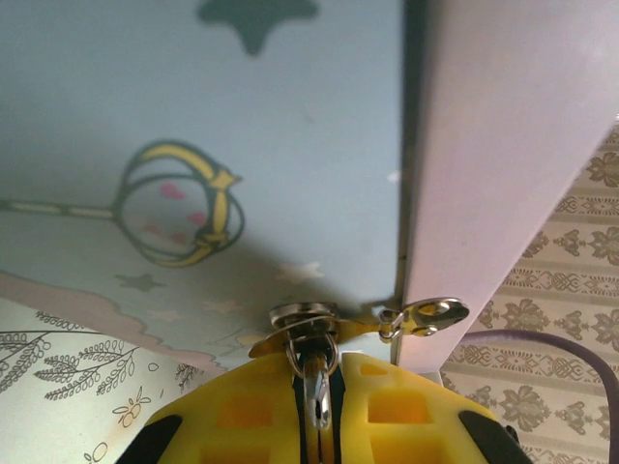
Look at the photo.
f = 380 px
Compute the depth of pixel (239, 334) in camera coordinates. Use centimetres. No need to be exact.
8 centimetres.
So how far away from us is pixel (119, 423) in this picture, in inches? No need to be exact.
Close to 5 inches.
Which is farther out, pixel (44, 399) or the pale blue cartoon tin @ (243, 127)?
That would be pixel (44, 399).
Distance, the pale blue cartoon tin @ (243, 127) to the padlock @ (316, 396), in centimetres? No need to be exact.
Roughly 5 centimetres in a straight line.
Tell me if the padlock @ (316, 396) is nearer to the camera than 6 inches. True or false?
true
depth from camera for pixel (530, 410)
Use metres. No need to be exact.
That's 0.60 metres.
